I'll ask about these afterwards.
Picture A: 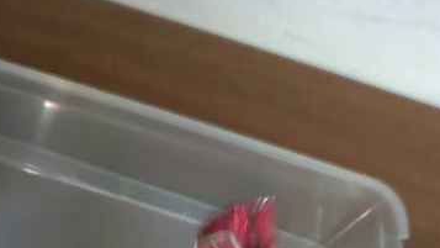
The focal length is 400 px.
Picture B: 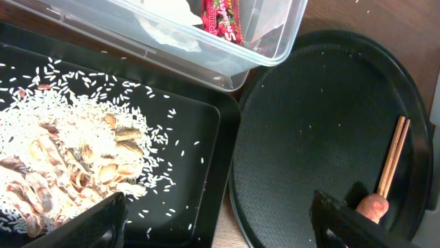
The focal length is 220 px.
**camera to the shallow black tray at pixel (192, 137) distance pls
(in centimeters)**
25.6 cm

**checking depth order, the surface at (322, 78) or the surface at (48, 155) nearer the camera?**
The surface at (48, 155)

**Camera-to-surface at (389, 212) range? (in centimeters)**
35.7 cm

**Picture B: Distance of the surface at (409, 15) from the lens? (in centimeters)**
39.3 cm

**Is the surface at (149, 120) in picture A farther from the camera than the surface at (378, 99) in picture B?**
No

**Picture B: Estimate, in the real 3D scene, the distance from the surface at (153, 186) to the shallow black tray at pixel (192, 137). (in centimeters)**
6.6 cm

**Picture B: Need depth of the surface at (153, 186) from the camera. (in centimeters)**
24.0 cm

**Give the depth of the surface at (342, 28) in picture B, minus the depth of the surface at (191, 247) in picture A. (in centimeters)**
7.0 cm

